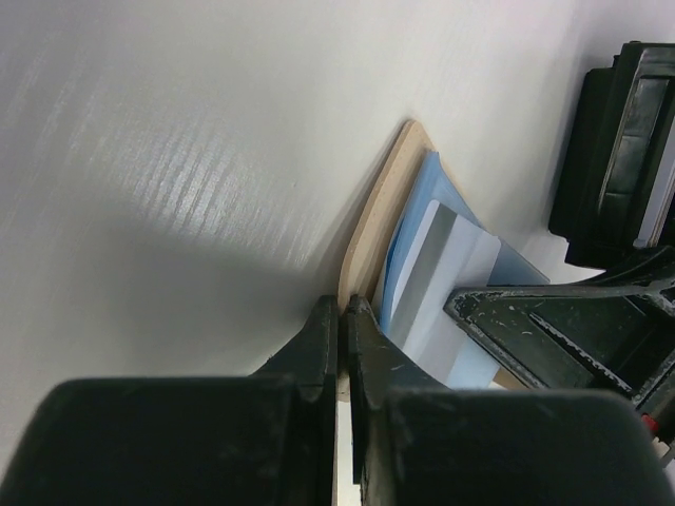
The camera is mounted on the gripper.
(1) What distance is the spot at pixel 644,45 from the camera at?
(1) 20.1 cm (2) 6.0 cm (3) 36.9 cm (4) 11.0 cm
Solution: 1
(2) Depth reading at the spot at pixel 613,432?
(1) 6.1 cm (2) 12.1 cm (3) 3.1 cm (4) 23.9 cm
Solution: 3
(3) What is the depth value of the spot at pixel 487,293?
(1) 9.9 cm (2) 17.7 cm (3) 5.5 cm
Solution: 2
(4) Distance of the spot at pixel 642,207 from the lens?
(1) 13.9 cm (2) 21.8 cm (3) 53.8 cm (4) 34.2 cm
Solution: 2
